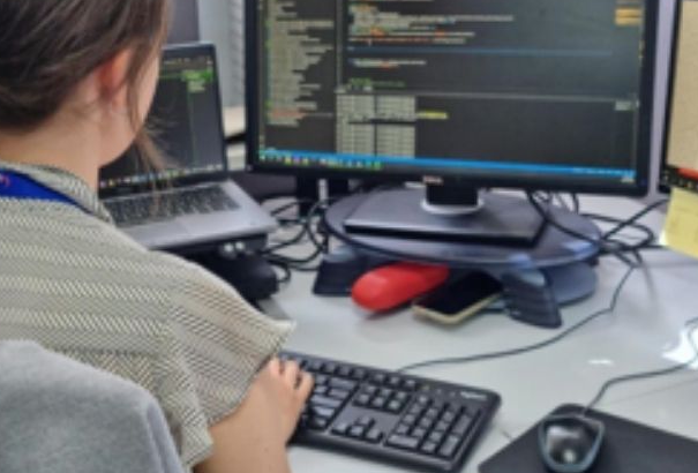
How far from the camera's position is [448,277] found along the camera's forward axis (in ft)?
4.91

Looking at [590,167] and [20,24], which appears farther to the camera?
[590,167]

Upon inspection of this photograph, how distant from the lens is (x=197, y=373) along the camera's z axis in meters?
0.88

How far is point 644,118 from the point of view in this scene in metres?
1.43

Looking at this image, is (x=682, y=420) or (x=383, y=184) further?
(x=383, y=184)

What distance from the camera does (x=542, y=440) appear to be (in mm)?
1102

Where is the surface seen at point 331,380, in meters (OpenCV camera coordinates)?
(-0.02, 0.15, 1.23)

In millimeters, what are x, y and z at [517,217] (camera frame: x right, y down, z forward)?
(225, -25, 1560)

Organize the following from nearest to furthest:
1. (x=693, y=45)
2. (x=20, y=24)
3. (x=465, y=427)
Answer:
1. (x=20, y=24)
2. (x=465, y=427)
3. (x=693, y=45)

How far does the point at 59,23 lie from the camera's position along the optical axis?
0.90 m

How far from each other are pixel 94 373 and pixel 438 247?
2.96ft

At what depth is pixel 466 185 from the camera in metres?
1.52

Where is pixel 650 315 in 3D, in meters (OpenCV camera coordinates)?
(0.37, 0.10, 1.43)

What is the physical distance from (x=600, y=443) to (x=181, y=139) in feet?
2.49

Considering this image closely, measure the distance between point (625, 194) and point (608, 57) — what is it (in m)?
0.17

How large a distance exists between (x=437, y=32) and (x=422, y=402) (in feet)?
1.72

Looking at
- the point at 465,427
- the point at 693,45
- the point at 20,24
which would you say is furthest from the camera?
the point at 693,45

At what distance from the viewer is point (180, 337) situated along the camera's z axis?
2.86 ft

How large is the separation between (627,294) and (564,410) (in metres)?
0.34

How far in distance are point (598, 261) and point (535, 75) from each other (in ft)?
0.96

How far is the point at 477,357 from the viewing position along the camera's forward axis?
1327 mm

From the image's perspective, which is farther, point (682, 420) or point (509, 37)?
point (509, 37)

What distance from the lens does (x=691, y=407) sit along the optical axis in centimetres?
121
